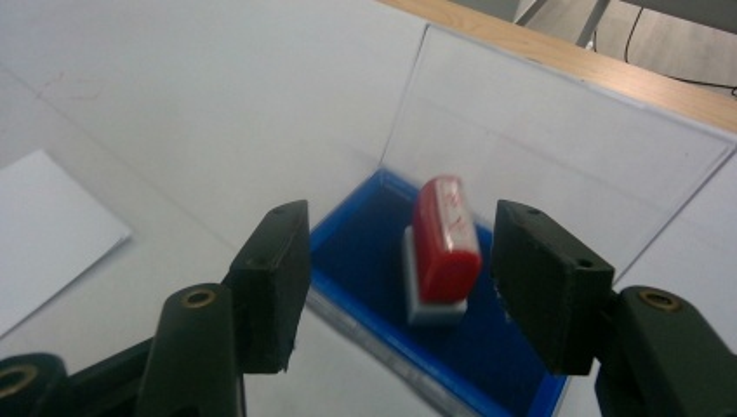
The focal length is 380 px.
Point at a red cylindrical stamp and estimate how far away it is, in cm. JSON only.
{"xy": [444, 230], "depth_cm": 14.3}
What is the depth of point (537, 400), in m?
0.154
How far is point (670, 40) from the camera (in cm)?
163.3
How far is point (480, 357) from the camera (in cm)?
16.3
